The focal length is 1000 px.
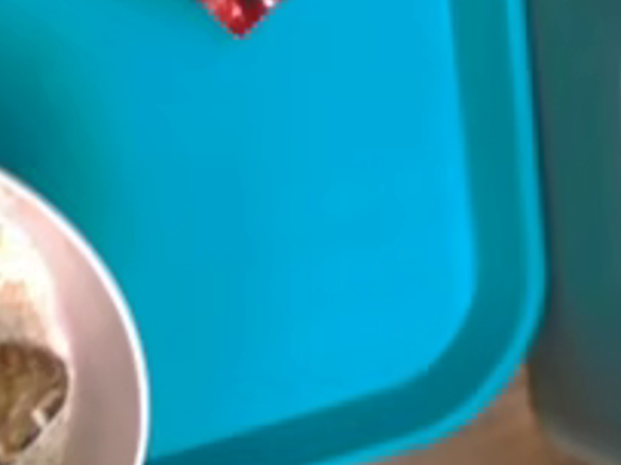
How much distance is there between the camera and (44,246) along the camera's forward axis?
23.1 centimetres

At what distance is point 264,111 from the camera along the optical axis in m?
0.270

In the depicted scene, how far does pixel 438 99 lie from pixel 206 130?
0.067 m

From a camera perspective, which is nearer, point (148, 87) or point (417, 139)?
point (148, 87)

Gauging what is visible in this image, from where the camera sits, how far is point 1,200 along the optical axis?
0.744ft

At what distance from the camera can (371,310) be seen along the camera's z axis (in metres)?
0.290

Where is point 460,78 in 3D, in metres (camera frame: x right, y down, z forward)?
(0.043, -0.044, 0.286)

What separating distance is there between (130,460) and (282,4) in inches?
4.83

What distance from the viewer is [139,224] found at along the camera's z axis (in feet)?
0.867

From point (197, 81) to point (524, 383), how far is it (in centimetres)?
14.2

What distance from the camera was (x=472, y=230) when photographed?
296mm

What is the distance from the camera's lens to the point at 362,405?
0.955ft

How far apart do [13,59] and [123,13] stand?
1.11 inches

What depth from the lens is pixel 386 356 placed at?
294 mm

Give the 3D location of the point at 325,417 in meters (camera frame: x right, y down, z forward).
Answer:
(0.005, 0.054, 0.288)

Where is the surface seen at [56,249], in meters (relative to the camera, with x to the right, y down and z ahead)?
(-0.055, 0.004, 0.226)

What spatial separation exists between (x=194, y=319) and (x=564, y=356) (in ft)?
0.367

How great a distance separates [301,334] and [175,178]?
2.22 inches

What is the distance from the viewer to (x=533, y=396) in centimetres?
31.7
